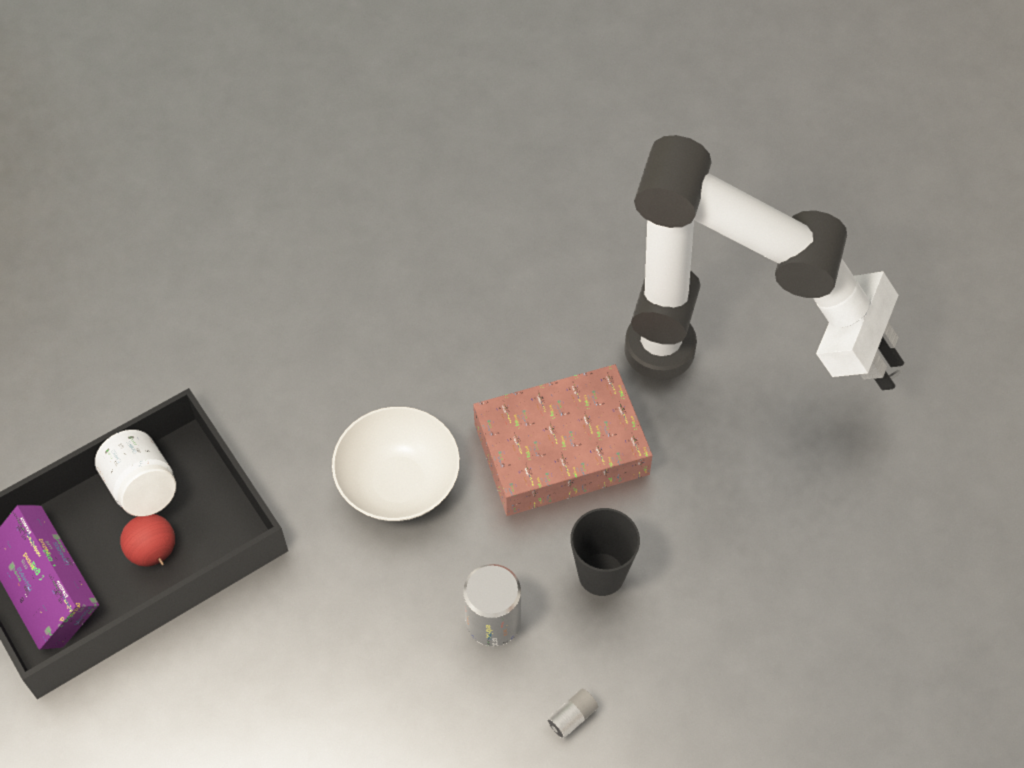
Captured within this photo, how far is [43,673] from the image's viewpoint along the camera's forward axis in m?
2.144

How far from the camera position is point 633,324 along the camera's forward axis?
2327 millimetres

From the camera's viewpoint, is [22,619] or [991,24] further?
[991,24]

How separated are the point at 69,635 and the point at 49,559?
0.105 meters

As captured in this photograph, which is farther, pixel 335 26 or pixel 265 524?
pixel 335 26

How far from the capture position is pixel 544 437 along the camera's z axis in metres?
2.308

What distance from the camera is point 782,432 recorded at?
2.379 m

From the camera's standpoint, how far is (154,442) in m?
2.374

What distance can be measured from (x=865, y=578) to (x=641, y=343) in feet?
1.508

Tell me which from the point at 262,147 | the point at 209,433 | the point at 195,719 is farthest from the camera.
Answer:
the point at 262,147

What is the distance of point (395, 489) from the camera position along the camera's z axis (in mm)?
2333

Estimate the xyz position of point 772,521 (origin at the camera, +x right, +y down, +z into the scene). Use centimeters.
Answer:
(36.0, 19.0, 231.0)

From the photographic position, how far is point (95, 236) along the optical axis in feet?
8.384

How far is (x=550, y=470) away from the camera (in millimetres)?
2283

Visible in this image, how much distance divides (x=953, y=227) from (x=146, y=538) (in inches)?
50.69

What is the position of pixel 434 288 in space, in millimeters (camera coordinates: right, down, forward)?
(-116, -143, 2504)

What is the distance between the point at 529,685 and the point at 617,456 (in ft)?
1.101
